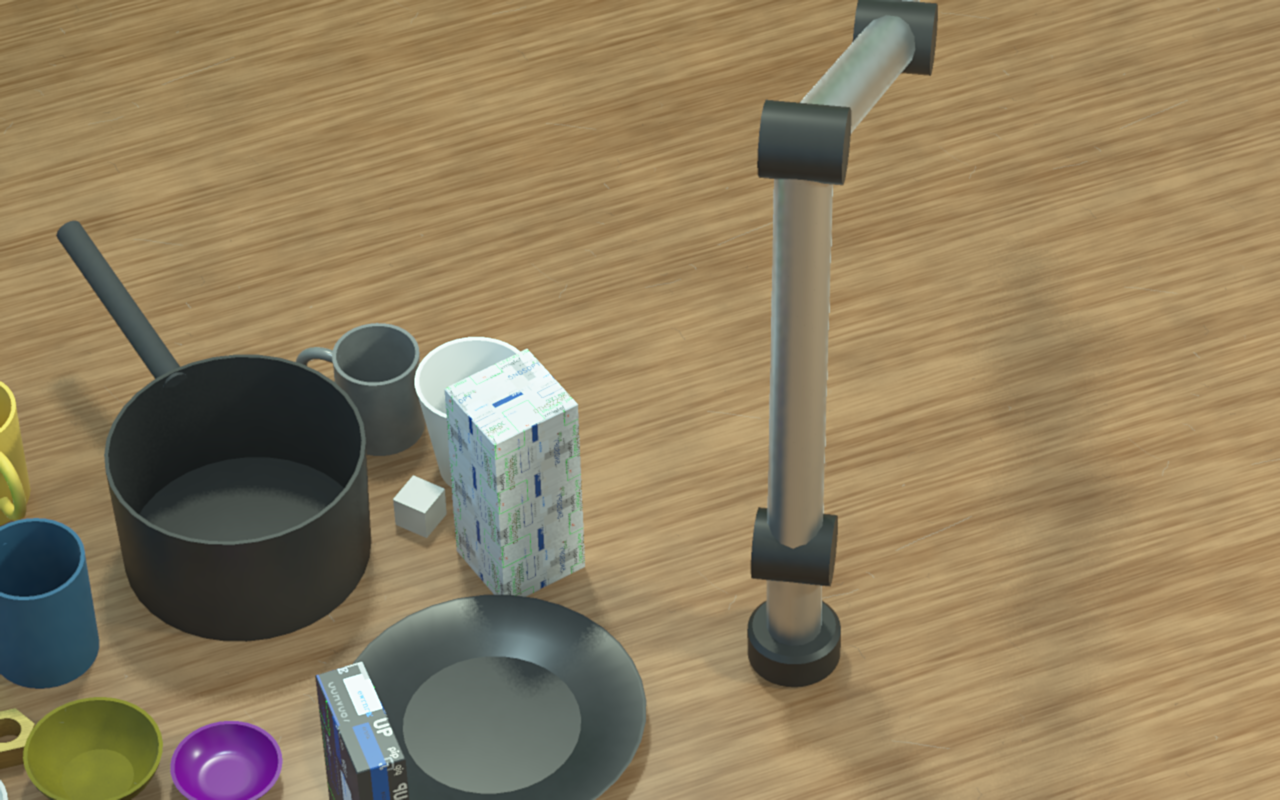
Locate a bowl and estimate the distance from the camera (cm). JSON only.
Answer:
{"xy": [93, 750], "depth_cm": 337.2}

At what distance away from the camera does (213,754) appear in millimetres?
3366

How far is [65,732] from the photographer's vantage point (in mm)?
3367

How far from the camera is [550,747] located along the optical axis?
336.5 cm

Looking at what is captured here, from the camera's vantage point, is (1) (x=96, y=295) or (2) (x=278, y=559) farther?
(1) (x=96, y=295)

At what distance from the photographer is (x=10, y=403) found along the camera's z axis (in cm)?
351.0

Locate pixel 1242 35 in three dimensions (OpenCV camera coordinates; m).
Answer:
(0.525, -0.317, 3.908)

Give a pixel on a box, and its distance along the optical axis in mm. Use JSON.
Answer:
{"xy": [516, 476], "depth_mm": 3374}

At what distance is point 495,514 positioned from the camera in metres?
3.40

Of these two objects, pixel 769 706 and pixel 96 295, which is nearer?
pixel 769 706

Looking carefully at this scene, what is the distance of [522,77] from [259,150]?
240 mm

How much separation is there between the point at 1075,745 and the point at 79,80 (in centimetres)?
111.4

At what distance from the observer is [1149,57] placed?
12.767ft

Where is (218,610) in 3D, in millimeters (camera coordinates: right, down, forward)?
(-321, 160, 3423)

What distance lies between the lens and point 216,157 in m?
3.83

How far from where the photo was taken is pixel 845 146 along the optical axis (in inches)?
121.63

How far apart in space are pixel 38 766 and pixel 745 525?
1.924 ft
